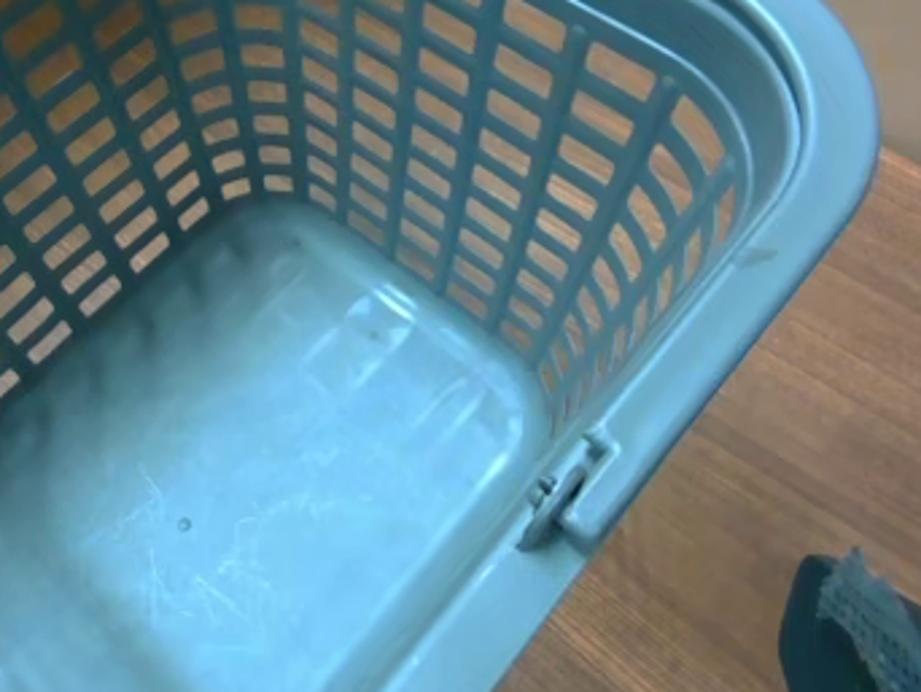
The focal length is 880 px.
<question>In the approach direction, what's the distance between the fingertips and the basket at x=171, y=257? Tell me briefly.</question>
<answer>Something like 0.38 metres.</answer>
<question>How should I move, left or right, to get my gripper in line with the basket? Tell me briefly.</question>
<answer>Should be left.</answer>
